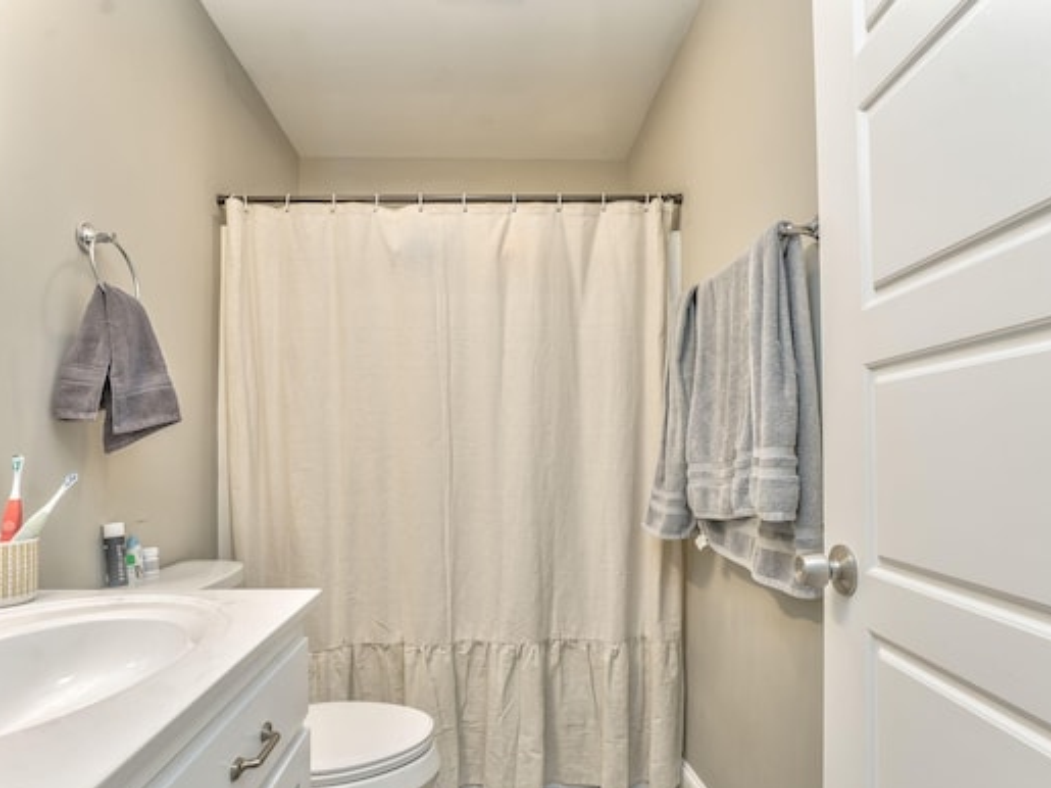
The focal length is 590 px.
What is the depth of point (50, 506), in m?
1.03
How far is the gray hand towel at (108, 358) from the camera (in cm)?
126.9
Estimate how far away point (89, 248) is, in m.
1.30
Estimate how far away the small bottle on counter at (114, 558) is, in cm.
134.5
